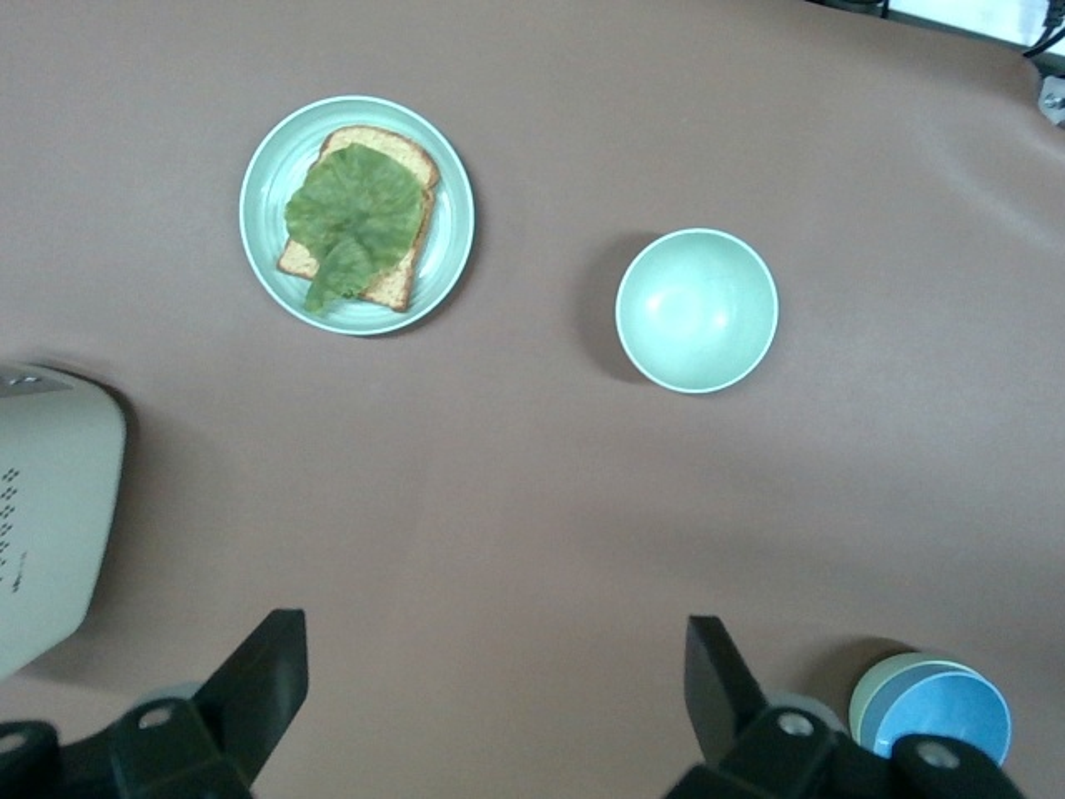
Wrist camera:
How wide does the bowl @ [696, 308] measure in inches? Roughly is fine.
I'd say 5 inches.

